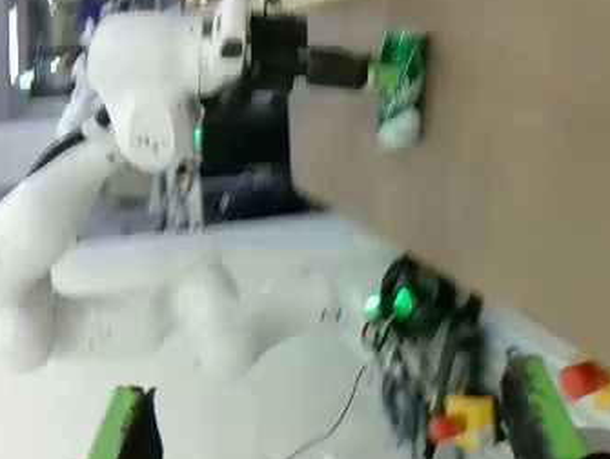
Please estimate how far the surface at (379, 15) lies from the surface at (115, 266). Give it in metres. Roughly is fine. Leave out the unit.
1.4

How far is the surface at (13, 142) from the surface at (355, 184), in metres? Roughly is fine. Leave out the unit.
5.5

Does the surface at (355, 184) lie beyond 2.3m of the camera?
No.

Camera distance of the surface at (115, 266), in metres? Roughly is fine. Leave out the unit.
1.9

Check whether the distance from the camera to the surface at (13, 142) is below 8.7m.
Yes.

